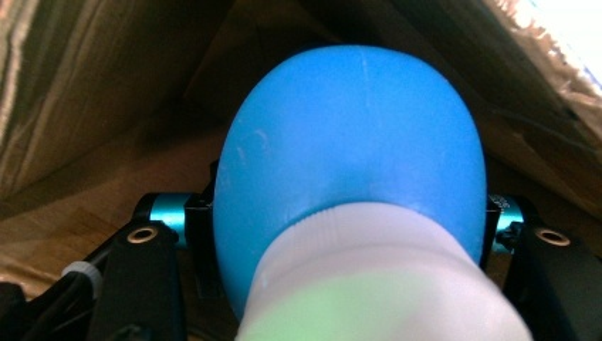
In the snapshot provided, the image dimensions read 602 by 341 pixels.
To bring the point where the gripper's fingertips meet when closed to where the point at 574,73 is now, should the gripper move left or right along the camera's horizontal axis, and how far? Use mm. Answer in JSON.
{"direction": "right", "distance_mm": 37}

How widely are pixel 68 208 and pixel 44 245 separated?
0.044 feet

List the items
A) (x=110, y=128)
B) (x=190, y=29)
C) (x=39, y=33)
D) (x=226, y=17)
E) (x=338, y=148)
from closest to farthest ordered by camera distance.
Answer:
(x=39, y=33), (x=338, y=148), (x=110, y=128), (x=190, y=29), (x=226, y=17)

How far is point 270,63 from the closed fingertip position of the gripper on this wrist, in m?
0.12

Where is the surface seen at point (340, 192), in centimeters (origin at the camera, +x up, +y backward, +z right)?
(-0.5, -6.6, 0.8)

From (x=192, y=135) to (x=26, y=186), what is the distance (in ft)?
0.30

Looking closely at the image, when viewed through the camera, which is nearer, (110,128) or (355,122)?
(355,122)

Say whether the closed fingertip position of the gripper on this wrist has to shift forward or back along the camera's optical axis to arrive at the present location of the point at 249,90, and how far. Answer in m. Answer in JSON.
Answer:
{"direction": "forward", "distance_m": 0.090}

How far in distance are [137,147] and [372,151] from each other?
0.10 meters

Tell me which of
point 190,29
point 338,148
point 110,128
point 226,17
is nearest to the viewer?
point 338,148

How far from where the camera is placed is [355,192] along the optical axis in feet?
0.21

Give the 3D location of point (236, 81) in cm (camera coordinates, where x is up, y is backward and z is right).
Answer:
(5.8, -20.1, -4.2)

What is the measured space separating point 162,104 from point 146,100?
3.3cm

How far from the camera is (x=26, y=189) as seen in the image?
75 millimetres

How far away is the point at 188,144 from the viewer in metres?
0.15

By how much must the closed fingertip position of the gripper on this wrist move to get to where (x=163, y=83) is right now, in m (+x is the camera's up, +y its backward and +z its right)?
(0.047, -0.026, -0.072)

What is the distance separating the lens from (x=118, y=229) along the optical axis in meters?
0.07

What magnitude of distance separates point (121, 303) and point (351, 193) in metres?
0.05

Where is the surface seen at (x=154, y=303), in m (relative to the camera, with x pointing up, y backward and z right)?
(-0.024, -0.056, -0.027)

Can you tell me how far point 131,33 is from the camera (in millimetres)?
79

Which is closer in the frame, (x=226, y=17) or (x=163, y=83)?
(x=163, y=83)

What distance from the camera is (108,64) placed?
7.7cm

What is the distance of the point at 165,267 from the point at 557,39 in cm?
8.3

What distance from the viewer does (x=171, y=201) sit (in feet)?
0.27

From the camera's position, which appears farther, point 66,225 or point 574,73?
point 66,225

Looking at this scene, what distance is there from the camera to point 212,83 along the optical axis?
0.20m

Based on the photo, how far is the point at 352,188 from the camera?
66 millimetres
